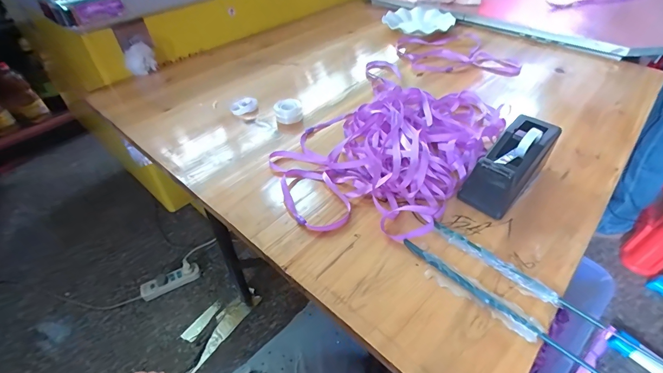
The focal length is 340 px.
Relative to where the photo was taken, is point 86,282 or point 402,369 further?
point 86,282

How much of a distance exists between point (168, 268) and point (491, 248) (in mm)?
1120

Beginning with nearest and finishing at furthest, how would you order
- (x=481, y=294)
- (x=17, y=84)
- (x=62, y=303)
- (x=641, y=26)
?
(x=481, y=294) → (x=641, y=26) → (x=62, y=303) → (x=17, y=84)

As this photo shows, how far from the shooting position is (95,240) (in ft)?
4.223

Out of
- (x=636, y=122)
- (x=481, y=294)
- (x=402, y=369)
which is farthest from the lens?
(x=636, y=122)

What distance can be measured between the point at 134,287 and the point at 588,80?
1411 mm

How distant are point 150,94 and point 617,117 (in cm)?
86.5

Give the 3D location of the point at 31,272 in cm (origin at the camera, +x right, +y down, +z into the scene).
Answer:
(-106.7, 30.7, 121.2)

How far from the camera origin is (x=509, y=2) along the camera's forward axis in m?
1.295

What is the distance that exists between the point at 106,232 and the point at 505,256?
140.9 cm

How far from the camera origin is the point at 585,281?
33.40 inches

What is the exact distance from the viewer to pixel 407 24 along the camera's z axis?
0.951 metres

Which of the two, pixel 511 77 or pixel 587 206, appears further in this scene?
pixel 511 77

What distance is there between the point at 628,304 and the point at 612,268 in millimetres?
126

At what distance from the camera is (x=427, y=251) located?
1.279 ft

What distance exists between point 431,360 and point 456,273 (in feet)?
0.314

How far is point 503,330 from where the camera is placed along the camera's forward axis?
1.071ft

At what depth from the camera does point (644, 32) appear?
901mm

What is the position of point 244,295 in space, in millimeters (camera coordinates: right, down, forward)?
(-291, 362, 1137)

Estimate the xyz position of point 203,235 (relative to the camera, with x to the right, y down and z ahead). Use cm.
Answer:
(-49.9, 19.1, 132.8)

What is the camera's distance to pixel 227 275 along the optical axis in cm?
119.2

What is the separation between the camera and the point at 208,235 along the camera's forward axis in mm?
1325
